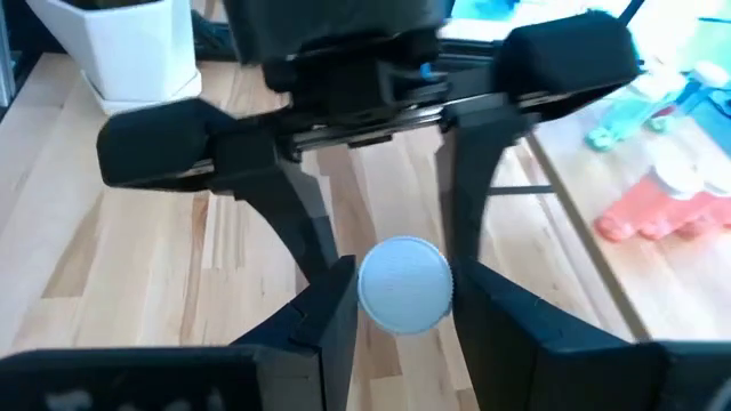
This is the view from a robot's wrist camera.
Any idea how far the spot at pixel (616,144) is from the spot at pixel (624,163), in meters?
About 0.024 metres
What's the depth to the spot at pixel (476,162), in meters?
About 0.155 metres
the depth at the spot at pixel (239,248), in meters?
About 0.366 metres
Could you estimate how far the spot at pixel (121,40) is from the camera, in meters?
About 0.359 metres
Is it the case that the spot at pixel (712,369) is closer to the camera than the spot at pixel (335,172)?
Yes
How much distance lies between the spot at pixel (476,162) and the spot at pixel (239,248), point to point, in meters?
About 0.282 metres
